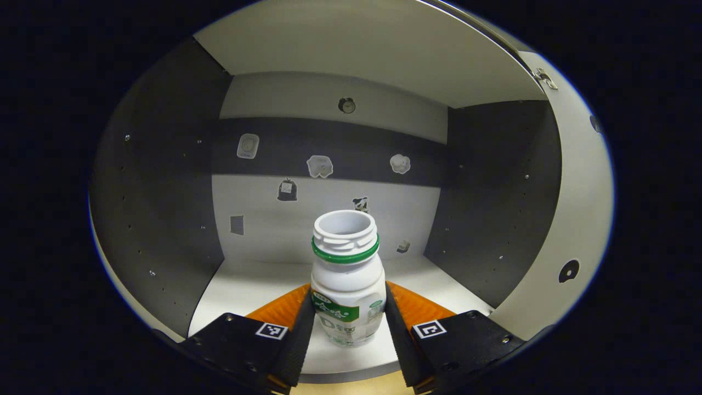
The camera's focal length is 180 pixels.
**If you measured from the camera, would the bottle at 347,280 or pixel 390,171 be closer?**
bottle at 347,280

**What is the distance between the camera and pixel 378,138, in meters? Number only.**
0.309

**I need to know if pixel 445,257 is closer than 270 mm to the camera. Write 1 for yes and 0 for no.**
0

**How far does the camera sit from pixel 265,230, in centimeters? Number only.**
30.1

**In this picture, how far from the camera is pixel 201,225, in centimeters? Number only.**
21.1

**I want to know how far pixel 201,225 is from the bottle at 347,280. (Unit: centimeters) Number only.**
27.7

